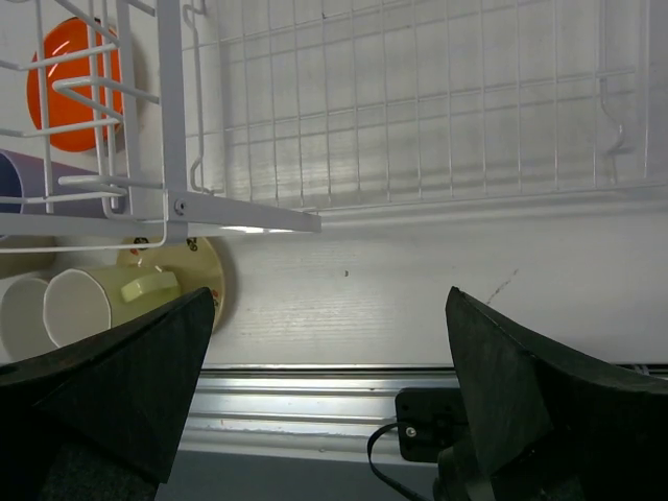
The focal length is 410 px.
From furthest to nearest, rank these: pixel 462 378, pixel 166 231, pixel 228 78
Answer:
pixel 228 78 > pixel 166 231 > pixel 462 378

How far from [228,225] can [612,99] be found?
0.33 m

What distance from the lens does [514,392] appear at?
0.296 feet

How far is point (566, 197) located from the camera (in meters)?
0.35

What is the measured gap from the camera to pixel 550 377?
7.5 cm

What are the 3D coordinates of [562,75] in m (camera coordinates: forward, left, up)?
(0.347, -0.188, 0.147)

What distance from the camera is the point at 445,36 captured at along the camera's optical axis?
14.57 inches

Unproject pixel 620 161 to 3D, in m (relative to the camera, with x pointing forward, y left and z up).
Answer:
(0.339, -0.232, 0.073)

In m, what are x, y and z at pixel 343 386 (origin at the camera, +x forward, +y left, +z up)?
(0.425, -0.002, -0.143)

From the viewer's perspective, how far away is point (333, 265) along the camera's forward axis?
0.42 meters

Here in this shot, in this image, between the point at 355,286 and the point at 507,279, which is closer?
the point at 507,279

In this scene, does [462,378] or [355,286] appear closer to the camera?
[462,378]

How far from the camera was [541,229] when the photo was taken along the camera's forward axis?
0.36m

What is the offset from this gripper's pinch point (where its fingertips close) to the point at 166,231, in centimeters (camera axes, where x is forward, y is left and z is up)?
(2.7, 7.0, 2.6)

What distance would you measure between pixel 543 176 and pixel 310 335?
27.1 cm

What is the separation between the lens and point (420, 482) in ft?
1.34

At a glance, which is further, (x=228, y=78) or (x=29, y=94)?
(x=29, y=94)

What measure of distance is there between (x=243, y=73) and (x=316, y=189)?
14.6 centimetres

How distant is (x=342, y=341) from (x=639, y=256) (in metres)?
0.28

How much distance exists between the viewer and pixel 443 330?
393 millimetres

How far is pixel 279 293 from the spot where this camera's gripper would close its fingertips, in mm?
298

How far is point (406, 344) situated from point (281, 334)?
134mm

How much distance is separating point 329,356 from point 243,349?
100 mm

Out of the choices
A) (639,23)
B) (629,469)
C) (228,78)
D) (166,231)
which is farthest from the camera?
(228,78)

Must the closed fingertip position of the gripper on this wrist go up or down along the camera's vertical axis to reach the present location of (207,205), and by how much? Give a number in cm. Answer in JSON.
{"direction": "up", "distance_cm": 3.9}

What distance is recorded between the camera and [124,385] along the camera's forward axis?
0.09 meters

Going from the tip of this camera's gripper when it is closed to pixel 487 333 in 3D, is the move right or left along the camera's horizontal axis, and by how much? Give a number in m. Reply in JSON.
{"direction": "right", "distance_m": 0.043}
